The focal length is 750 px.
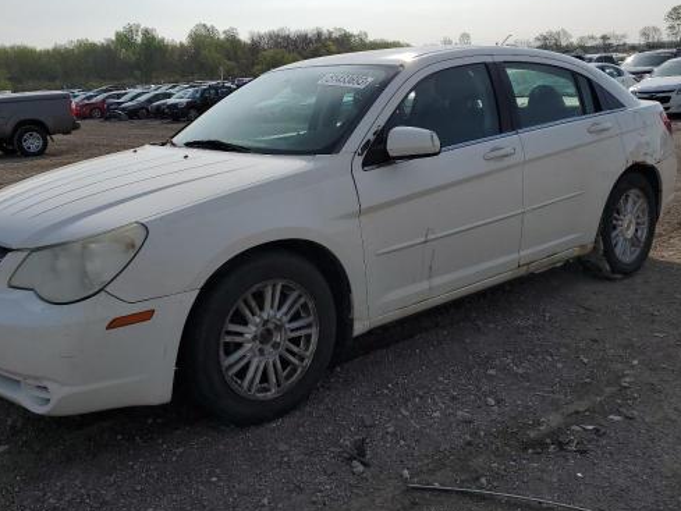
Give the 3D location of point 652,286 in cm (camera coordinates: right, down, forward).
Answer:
(214, 21, 525)

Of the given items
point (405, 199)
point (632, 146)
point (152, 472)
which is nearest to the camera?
point (152, 472)

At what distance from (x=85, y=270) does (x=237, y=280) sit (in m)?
0.63

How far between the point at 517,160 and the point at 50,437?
2907 millimetres

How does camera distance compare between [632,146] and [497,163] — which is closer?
[497,163]

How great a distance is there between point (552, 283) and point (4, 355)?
3.69 m

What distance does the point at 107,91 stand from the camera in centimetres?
5424

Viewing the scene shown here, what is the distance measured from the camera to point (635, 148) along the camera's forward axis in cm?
522

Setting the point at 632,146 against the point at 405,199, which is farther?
the point at 632,146

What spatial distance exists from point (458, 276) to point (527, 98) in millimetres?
1274

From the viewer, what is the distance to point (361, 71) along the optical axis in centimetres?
417

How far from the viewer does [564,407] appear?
3580 mm

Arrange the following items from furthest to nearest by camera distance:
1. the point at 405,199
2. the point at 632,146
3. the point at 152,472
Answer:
the point at 632,146
the point at 405,199
the point at 152,472

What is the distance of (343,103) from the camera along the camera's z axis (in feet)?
13.0

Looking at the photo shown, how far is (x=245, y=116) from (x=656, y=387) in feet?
8.69

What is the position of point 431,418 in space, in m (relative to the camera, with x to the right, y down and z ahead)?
(0.41, 0.75, 3.48)

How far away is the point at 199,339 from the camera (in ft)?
10.3

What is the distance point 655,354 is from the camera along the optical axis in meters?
4.16

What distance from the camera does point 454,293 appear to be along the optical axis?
4.18 meters

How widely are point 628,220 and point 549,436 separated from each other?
8.37 feet

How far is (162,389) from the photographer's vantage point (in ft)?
10.2

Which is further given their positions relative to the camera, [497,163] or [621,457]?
[497,163]

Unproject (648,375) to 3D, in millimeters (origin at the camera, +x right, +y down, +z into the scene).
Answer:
(1567, 609, 3909)
